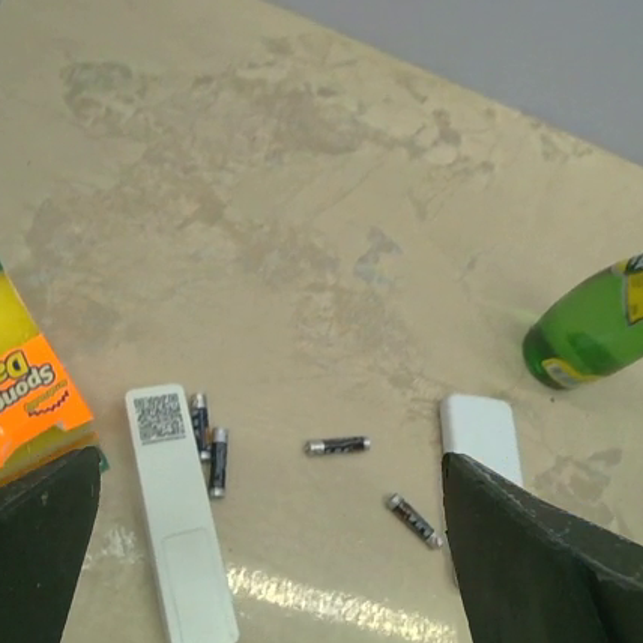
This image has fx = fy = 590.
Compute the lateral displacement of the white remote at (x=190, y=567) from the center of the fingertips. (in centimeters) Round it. 5 cm left.
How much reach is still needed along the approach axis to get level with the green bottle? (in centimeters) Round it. 20 cm.
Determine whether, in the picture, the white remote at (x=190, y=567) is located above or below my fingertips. Below.
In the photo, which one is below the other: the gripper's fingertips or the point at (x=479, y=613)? The point at (x=479, y=613).
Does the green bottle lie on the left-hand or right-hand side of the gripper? Right.
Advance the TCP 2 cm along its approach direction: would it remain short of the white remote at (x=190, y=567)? Yes.
